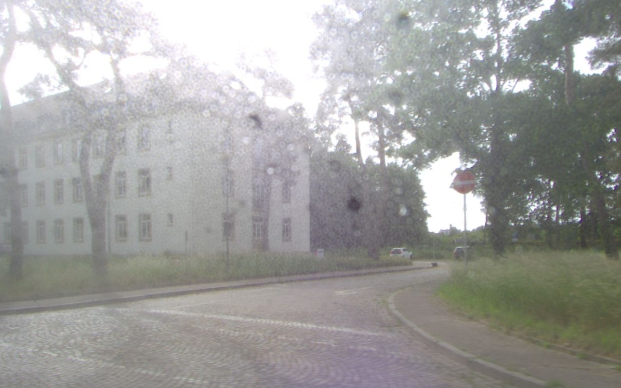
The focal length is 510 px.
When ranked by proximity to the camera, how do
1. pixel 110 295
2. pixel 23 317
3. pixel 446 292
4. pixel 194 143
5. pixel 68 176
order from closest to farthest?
pixel 23 317 < pixel 446 292 < pixel 110 295 < pixel 194 143 < pixel 68 176

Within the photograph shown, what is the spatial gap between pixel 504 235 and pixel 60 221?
43.1 meters

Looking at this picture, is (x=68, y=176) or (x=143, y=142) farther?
(x=68, y=176)

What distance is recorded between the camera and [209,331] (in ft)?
30.8

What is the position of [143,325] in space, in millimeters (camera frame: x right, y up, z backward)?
(-3261, -2477, -9768)

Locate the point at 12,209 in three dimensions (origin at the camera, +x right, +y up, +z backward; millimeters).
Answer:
(-11913, -596, -20454)

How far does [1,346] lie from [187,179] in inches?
1263

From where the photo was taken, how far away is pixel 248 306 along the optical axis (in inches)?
520

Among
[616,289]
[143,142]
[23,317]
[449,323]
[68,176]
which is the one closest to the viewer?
[616,289]

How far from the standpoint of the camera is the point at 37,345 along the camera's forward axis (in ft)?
25.8

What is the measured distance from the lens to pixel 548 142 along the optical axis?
1580 cm

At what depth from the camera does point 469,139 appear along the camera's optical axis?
60.4 feet

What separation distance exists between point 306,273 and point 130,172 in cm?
2237

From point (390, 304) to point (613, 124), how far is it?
419 inches

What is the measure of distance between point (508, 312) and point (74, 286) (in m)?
13.5

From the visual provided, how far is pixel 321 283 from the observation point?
20.8 m

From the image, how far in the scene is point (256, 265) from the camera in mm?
24284

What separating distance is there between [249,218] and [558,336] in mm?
38182

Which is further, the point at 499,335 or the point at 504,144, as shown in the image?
the point at 504,144

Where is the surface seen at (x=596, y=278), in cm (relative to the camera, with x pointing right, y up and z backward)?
(460, -131, -809)

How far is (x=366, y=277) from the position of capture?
86.8 feet

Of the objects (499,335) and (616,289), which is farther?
(499,335)

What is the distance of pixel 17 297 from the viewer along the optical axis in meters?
14.6
